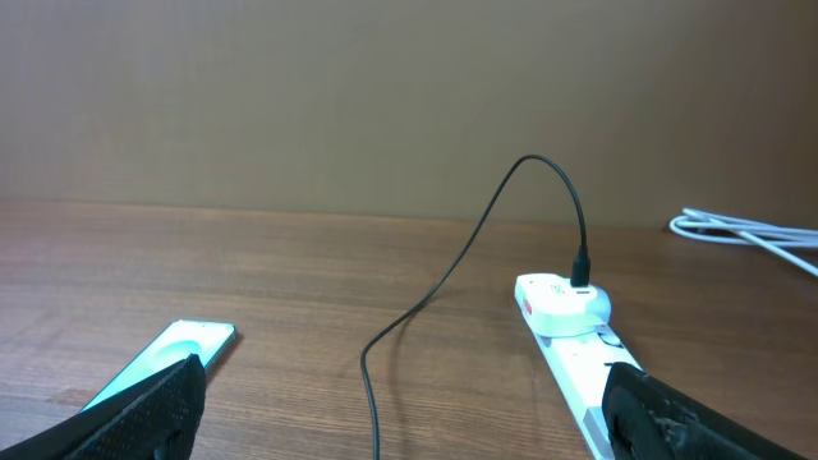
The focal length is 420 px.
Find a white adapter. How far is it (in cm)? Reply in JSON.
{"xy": [566, 311], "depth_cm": 34.5}
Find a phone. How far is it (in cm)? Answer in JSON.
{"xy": [200, 337], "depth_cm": 37.5}
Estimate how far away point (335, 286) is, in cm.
47.2
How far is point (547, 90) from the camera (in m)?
0.554
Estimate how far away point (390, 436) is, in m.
0.296
